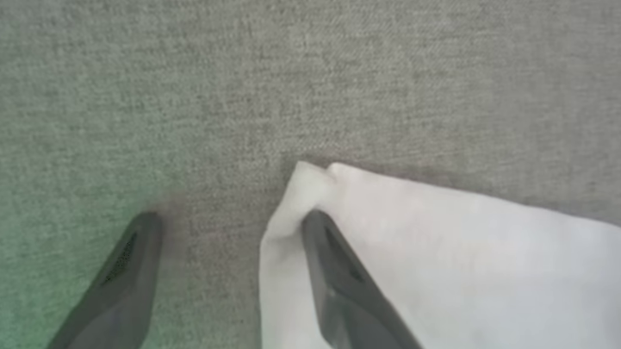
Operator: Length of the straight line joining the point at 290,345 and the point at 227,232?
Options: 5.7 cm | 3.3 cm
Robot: 3.3 cm
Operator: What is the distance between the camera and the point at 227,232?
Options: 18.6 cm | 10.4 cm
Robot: 10.4 cm
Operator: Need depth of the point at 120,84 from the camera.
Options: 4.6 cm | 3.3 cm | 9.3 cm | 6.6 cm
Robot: 9.3 cm
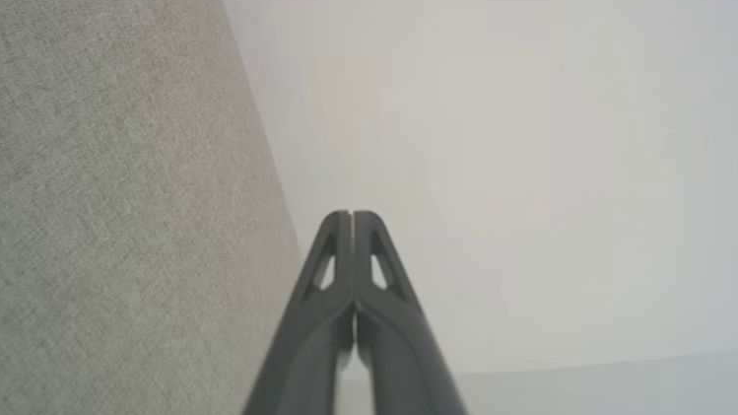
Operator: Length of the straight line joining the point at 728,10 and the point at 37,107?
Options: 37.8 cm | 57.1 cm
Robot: 57.1 cm
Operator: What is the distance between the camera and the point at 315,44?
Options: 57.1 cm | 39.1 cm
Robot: 57.1 cm
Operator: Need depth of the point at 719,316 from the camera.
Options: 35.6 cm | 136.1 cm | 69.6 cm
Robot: 69.6 cm
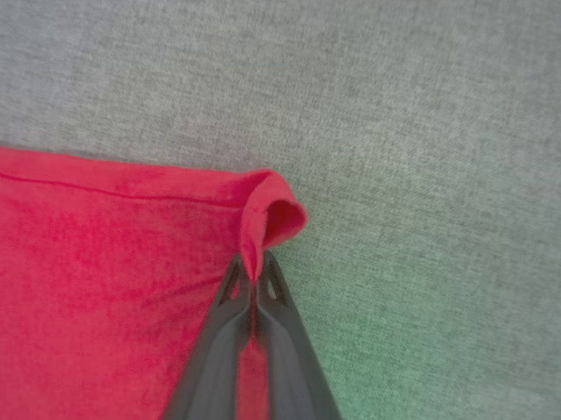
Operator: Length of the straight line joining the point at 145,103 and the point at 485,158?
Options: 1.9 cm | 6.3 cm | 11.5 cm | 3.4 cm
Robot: 11.5 cm
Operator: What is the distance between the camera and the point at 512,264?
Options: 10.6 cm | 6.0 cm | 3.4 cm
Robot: 10.6 cm
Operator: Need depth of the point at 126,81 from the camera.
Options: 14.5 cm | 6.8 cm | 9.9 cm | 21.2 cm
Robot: 9.9 cm
